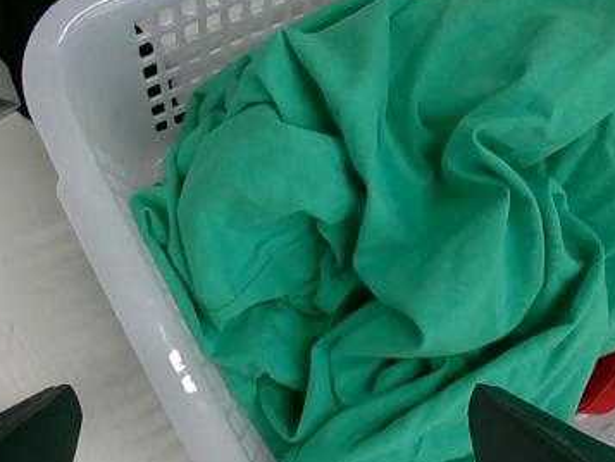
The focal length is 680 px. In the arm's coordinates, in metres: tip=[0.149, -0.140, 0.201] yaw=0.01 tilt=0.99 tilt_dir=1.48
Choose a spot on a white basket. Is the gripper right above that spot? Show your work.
White basket: at (111, 257)
Spot straight below the gripper: (231, 390)
Offset right in the image ~ -0.046 m
Offset up in the image ~ 0.046 m
Image right, in the arm's axes = (cos(yaw), sin(yaw)) = (cos(0.01), sin(0.01)) = (1.000, 0.010)
Image up, in the arm's axes = (-sin(yaw), cos(yaw)) = (-0.010, 1.000)
Move = offset right * image right + offset up * image up = -0.046 * (1.000, 0.010) + 0.046 * (-0.010, 1.000) = (-0.046, 0.046) m
Target = tip + move = (0.149, -0.140) + (-0.046, 0.046) = (0.103, -0.094) m
Distance to move = sqrt((-0.046)**2 + 0.046**2) = 0.065 m
Lined up (within 0.02 m)? 0.065 >= 0.02, so no
